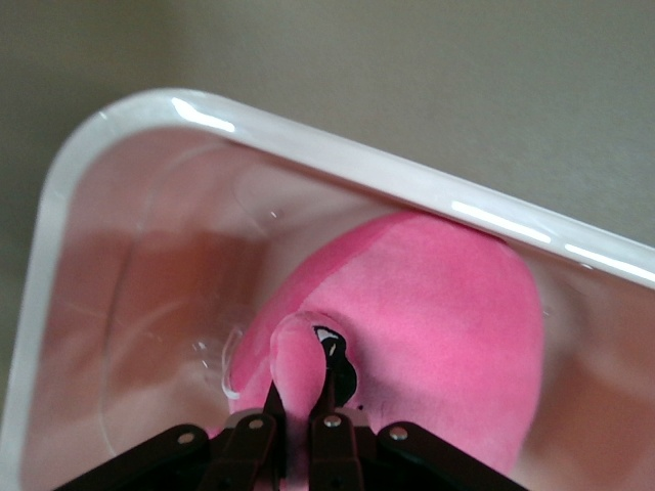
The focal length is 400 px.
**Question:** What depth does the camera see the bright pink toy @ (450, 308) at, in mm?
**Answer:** 169 mm.

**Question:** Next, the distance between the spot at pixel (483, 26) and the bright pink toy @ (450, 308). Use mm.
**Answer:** 191 mm.

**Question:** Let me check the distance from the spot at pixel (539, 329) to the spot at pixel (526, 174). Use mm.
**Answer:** 125 mm.

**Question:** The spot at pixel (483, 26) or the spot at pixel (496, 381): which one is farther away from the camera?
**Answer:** The spot at pixel (483, 26).

